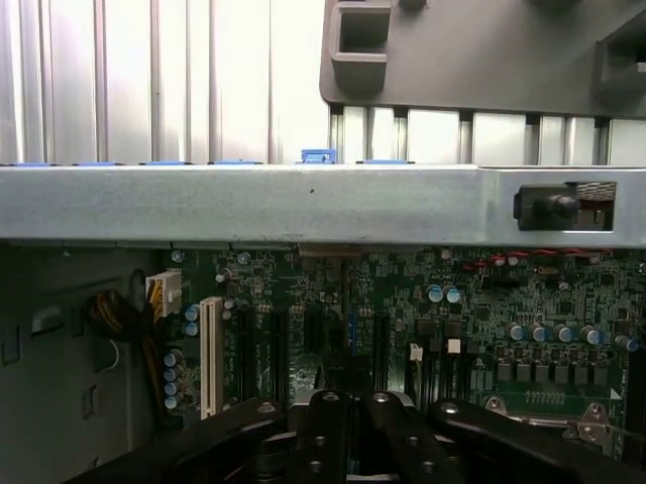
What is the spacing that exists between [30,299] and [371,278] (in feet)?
0.543

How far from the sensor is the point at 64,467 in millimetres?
178

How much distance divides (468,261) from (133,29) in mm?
256

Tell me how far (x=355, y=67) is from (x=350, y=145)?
4.8 cm

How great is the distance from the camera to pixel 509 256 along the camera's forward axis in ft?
0.711

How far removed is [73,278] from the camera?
0.181 meters

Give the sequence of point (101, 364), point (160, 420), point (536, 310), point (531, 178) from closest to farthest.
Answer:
point (531, 178) → point (101, 364) → point (536, 310) → point (160, 420)

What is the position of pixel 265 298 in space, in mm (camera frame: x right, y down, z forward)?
(-34, 32, 242)

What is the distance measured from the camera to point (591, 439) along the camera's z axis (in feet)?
0.732

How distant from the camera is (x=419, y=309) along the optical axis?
0.763 feet

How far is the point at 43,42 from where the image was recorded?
260mm

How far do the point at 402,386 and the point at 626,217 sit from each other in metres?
0.181

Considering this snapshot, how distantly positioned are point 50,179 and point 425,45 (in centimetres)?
21.7

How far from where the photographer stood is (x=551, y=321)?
0.225 m

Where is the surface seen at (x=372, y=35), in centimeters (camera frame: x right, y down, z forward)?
(2.7, -11.2, 20.9)

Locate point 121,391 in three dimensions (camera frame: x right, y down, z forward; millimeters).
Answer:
(-112, 81, 220)

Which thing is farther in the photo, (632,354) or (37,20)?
(37,20)

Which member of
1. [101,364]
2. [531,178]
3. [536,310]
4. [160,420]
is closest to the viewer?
[531,178]

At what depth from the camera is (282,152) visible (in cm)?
25.2

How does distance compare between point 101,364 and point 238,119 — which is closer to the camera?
point 101,364

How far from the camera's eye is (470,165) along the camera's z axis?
8.2 centimetres

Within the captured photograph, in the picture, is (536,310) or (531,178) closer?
(531,178)

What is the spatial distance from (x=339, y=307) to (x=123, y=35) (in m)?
0.223
